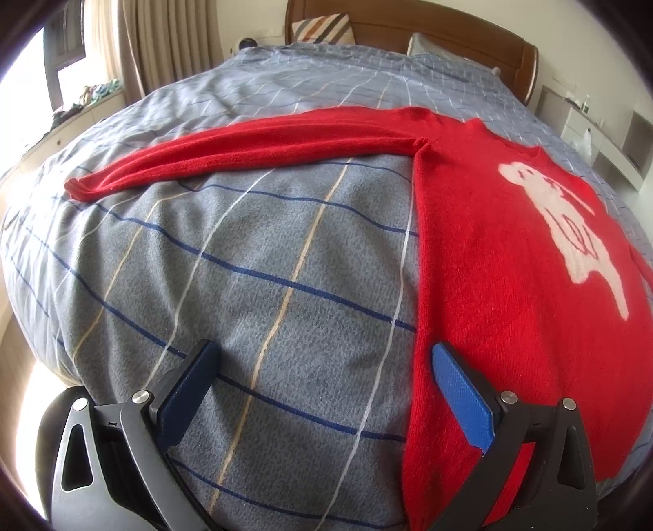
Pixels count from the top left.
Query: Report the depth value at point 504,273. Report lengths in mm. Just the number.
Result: 109
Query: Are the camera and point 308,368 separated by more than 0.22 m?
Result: no
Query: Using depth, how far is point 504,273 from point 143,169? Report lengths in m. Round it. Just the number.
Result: 0.26
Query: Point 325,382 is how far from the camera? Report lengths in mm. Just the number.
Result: 91
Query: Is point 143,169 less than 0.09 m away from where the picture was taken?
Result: no
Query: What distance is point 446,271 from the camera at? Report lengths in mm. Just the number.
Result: 111
